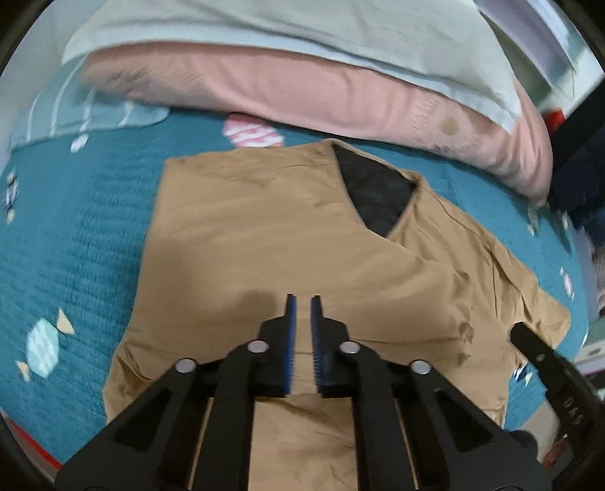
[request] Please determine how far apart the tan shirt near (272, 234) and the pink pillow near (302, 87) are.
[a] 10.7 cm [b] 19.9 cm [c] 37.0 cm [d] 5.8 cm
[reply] [b]
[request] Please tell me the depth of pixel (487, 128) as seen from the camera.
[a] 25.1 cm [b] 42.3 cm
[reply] [a]
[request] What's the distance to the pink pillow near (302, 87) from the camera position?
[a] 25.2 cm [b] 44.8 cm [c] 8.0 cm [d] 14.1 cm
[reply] [a]
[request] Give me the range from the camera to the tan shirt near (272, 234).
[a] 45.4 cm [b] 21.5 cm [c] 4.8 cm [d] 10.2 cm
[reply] [b]
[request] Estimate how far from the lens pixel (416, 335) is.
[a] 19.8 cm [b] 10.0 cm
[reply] [a]
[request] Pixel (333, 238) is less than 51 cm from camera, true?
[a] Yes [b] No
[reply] [a]
